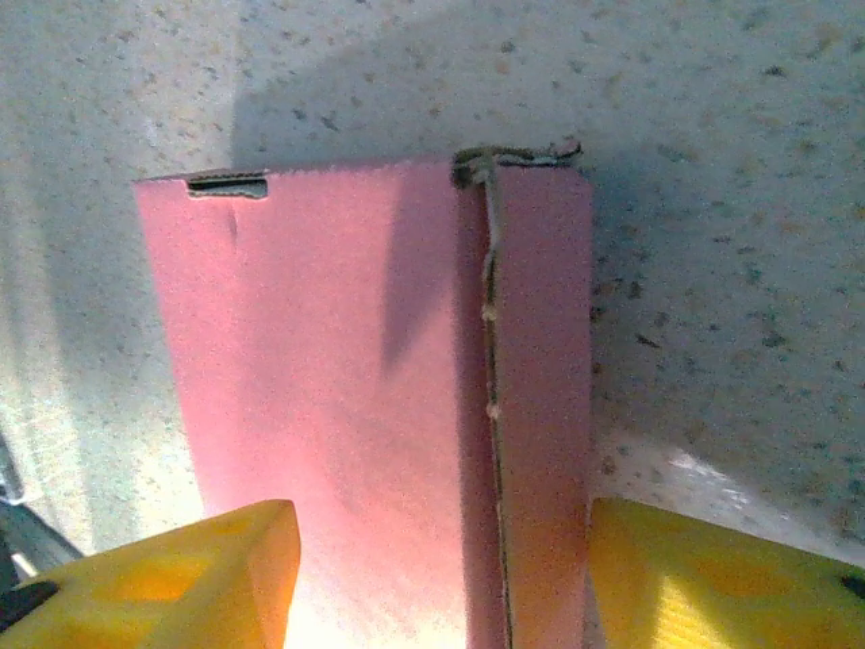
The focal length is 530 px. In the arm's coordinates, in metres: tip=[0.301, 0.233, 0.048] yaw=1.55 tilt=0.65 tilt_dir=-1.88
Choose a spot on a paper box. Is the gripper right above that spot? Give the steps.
Paper box: pixel (319, 290)
Spot straight below the gripper: (442, 526)
Gap right in the image ~ -0.030 m
Gap up in the image ~ 0.038 m
Image right, in the arm's axes = (cos(yaw), sin(yaw)) = (cos(1.55), sin(1.55)) = (0.021, 1.000)
Image up, in the arm's axes = (-sin(yaw), cos(yaw)) = (-1.000, 0.021)
Move = gap right * image right + gap up * image up = -0.030 * (0.021, 1.000) + 0.038 * (-1.000, 0.021) = (-0.039, -0.029) m
New position = tip + move = (0.301, 0.233) + (-0.039, -0.029) = (0.262, 0.204) m
Length of the move = sqrt((-0.039)**2 + (-0.029)**2) = 0.049 m
Lined up (within 0.02 m)? 0.049 >= 0.02, so no
